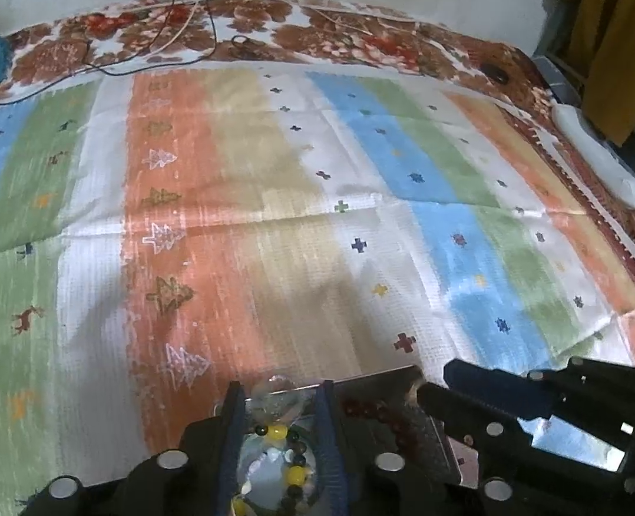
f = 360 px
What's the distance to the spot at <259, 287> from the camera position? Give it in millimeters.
319
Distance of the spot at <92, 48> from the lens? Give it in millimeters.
575
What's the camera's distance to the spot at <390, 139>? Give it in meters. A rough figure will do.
0.54
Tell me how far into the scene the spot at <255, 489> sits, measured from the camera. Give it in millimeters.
208
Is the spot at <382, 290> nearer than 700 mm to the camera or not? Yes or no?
yes
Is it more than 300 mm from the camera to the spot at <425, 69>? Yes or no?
yes
